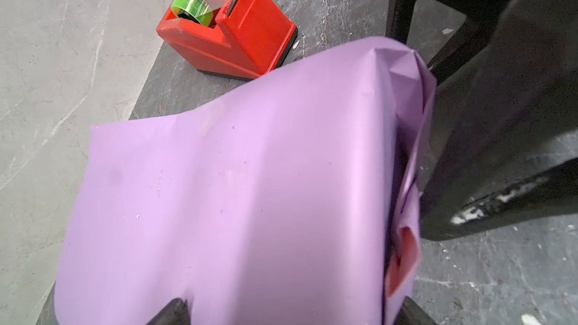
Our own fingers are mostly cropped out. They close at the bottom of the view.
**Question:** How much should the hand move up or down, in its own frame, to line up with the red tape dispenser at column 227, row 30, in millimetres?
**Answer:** 94 up

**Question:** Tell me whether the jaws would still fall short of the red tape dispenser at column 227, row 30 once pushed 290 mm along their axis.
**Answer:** nope

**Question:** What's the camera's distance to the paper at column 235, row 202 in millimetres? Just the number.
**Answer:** 101

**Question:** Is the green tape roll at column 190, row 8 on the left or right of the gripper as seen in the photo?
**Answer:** left

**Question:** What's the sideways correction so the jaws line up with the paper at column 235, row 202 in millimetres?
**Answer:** 21 left

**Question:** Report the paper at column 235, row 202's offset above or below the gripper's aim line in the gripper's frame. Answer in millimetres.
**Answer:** 33 up

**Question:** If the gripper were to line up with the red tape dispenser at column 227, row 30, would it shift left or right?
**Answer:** left

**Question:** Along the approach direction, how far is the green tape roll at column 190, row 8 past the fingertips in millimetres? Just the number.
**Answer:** 227

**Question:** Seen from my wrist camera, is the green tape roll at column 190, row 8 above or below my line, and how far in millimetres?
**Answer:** 113 up

